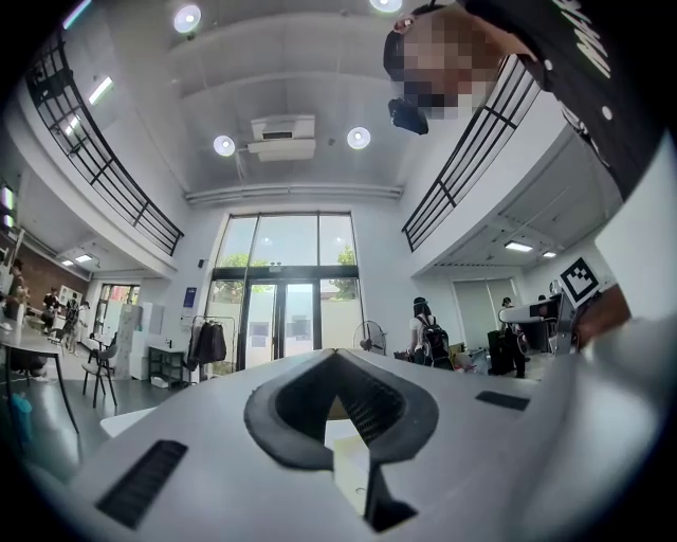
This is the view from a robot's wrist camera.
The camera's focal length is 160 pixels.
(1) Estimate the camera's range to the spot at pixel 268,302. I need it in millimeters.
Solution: Somewhere near 3139 millimeters.
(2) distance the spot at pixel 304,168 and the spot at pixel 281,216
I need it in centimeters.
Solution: Close to 149.3 centimeters.
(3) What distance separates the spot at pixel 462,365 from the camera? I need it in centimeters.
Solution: The depth is 228.4 centimeters.
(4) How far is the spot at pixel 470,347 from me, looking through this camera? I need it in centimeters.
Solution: Looks like 275.2 centimeters.
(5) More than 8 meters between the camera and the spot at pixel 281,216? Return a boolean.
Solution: False
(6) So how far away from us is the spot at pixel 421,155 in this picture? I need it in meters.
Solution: Around 2.872 meters.
